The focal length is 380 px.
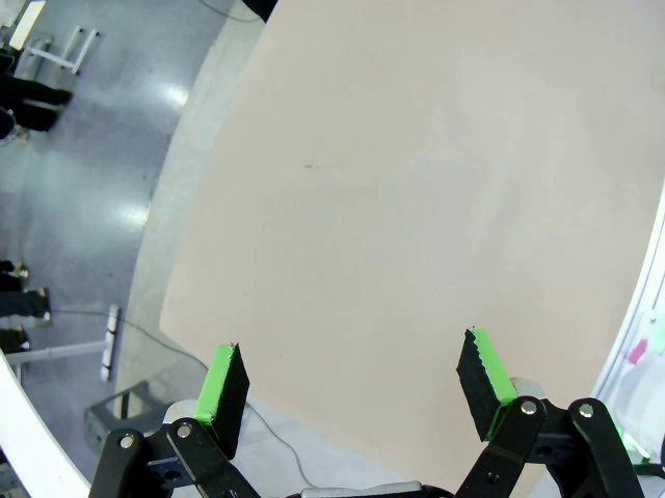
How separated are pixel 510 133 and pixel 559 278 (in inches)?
6.87

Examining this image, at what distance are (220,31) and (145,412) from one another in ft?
6.65

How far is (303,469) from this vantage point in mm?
1478

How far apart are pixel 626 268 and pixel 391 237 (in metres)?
0.28

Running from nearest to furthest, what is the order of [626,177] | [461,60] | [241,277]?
[626,177] < [461,60] < [241,277]

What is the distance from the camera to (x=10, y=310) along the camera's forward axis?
78.15 inches

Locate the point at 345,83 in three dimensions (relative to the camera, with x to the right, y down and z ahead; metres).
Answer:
(0.017, -0.227, 0.465)

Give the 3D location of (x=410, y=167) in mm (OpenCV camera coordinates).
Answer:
(93, -103, 432)

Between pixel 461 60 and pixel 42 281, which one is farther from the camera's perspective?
pixel 42 281

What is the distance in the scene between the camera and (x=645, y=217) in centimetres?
32.5

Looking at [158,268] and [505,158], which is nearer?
[505,158]

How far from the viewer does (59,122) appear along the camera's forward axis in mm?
2297

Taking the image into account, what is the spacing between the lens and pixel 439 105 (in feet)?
1.38

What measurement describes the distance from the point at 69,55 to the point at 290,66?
325.6cm

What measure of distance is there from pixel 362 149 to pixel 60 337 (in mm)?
2765

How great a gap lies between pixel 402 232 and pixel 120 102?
7.452 feet

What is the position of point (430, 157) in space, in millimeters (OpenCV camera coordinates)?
(115, -114, 424)

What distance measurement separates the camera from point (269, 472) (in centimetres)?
154.1

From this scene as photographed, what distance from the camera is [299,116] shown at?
0.49 meters

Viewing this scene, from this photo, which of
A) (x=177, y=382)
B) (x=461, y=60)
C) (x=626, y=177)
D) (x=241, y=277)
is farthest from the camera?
(x=177, y=382)

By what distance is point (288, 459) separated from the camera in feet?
4.94

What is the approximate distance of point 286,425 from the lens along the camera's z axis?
1518 mm

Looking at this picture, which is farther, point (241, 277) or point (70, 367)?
point (70, 367)
